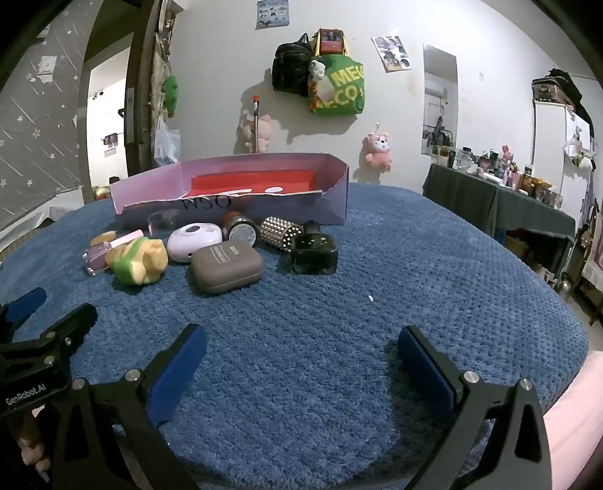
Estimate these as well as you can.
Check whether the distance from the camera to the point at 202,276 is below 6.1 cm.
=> no
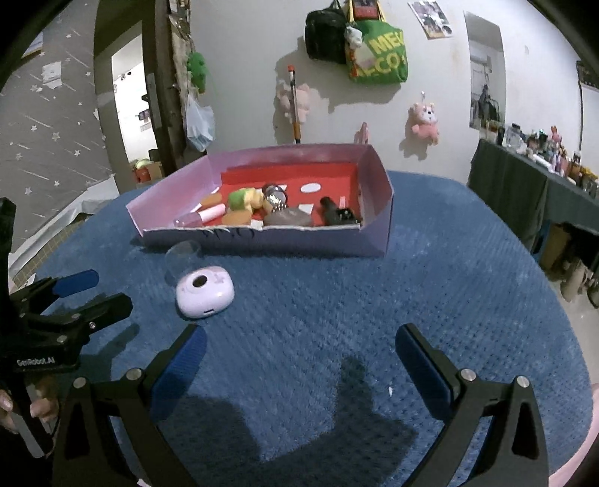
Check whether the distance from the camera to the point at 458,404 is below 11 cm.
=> yes
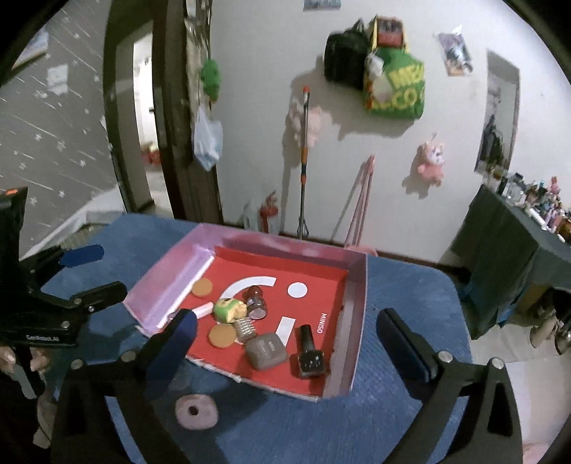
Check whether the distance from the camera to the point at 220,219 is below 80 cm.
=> no
